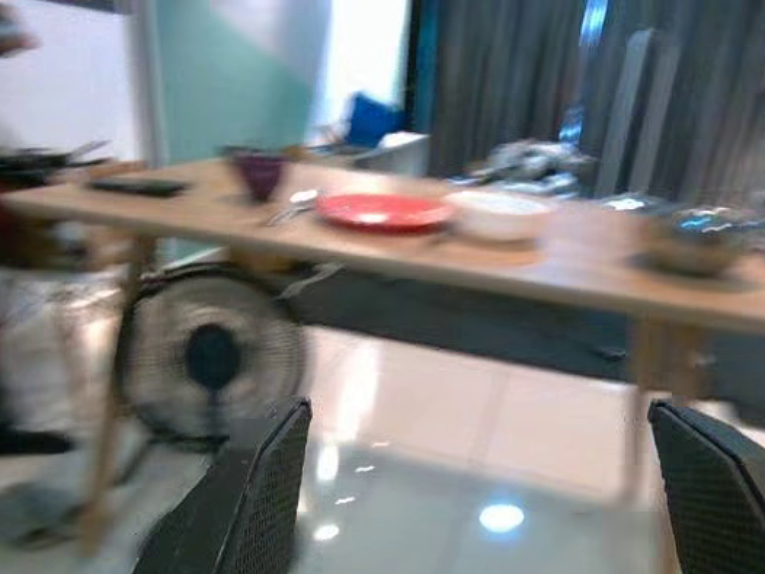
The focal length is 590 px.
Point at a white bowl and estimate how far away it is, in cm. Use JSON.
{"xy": [503, 215], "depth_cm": 85.0}
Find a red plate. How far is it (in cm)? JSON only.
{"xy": [383, 212], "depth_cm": 90.0}
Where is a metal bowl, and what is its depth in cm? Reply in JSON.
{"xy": [697, 240], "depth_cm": 79.2}
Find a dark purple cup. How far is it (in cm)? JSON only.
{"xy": [259, 172], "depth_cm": 91.1}
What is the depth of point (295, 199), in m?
0.973
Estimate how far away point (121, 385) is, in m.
0.936
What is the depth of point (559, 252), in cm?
87.9
